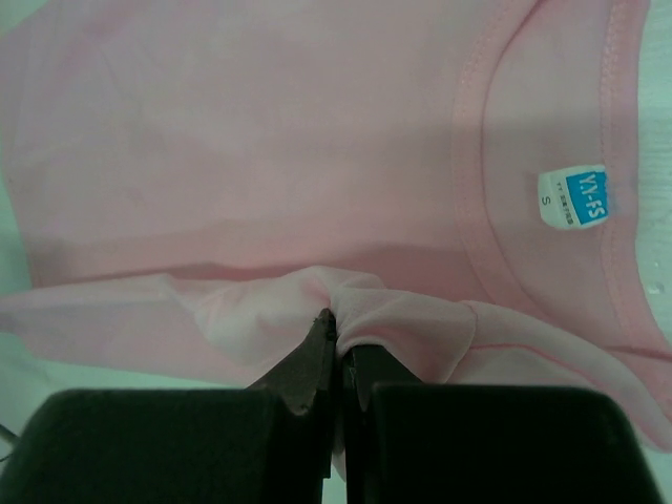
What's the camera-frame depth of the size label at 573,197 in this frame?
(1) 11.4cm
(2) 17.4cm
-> 2
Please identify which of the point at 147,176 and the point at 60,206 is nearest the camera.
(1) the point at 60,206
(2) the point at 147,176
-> 2
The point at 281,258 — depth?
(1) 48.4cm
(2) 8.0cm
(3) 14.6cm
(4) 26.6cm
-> 4
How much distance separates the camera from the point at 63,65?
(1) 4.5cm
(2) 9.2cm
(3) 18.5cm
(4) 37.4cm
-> 4
